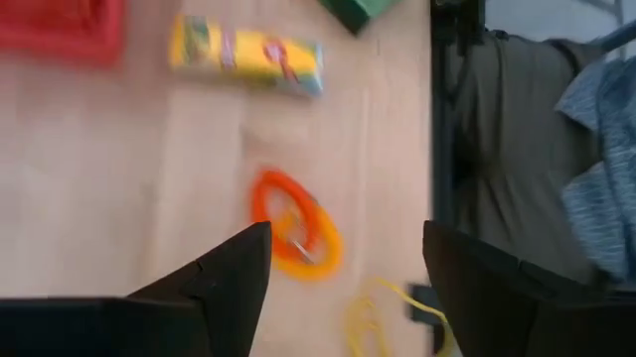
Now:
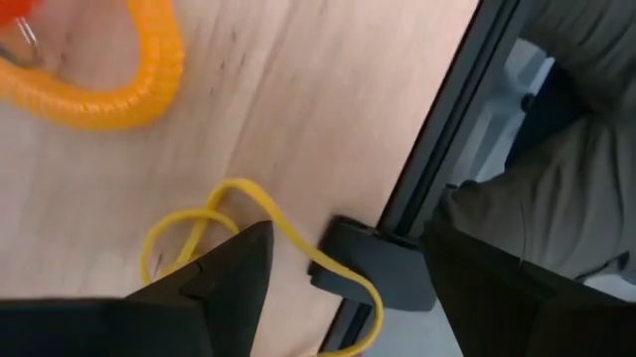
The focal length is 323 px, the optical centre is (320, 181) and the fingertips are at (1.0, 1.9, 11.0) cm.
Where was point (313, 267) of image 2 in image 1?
[411, 313]
